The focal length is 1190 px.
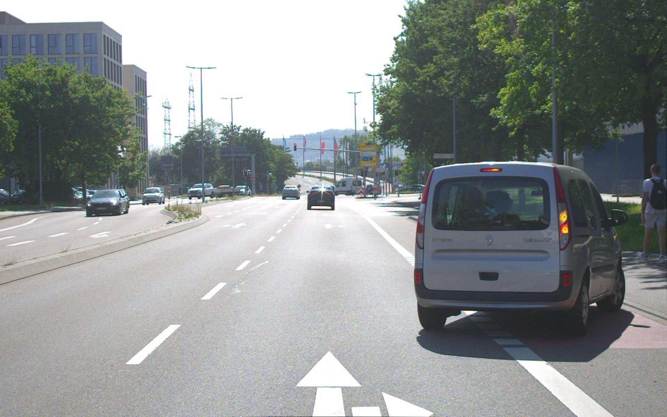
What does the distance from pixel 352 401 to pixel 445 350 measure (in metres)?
2.83

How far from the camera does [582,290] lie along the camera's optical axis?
11615mm

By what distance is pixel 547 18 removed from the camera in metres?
30.3

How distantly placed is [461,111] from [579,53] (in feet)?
119

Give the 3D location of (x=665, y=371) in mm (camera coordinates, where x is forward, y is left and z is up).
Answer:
(9879, -2775, -1381)

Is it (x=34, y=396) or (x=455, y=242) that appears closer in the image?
(x=34, y=396)

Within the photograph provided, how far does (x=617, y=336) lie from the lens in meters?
12.3

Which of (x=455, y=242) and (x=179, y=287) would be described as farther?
(x=179, y=287)

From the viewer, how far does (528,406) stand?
8371 mm

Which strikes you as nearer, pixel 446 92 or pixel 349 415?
pixel 349 415

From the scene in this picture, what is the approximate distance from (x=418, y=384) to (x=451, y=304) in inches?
108

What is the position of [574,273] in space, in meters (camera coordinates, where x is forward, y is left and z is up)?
(11.66, -2.38, -0.67)

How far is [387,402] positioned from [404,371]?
140cm

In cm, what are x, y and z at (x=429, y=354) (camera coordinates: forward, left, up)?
(1091, -90, -137)

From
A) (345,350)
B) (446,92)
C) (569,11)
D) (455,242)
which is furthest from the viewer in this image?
(446,92)

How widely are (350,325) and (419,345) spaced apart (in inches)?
72.4

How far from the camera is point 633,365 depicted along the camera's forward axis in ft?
33.6

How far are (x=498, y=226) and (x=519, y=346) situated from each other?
1226 millimetres

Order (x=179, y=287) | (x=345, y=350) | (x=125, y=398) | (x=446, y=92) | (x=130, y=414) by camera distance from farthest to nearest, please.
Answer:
(x=446, y=92) → (x=179, y=287) → (x=345, y=350) → (x=125, y=398) → (x=130, y=414)

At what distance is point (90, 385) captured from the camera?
9087 mm

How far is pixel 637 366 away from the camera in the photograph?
10.2 m

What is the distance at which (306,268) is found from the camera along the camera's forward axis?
22.5 m

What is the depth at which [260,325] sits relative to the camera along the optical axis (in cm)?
1307
